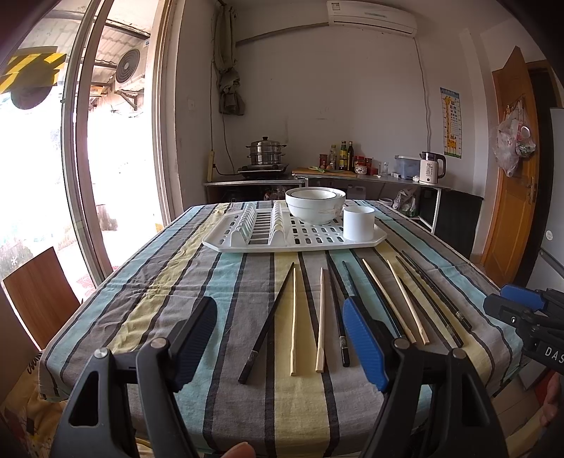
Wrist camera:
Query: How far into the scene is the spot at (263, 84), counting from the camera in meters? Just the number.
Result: 1.53
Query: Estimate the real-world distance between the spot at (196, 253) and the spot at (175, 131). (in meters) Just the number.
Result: 1.08
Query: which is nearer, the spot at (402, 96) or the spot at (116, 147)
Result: spot at (402, 96)
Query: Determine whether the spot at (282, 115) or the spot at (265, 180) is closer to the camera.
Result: spot at (265, 180)
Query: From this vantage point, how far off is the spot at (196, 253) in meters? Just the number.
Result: 0.42
